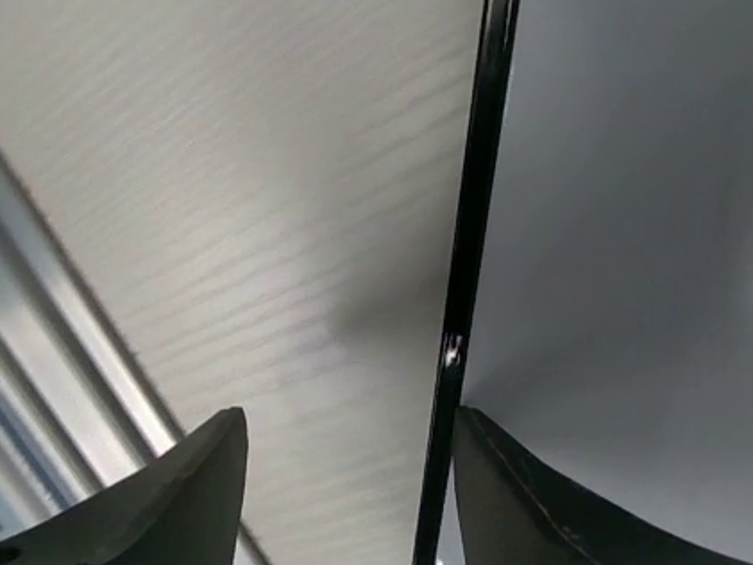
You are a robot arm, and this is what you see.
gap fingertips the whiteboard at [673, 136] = 8.3 centimeters
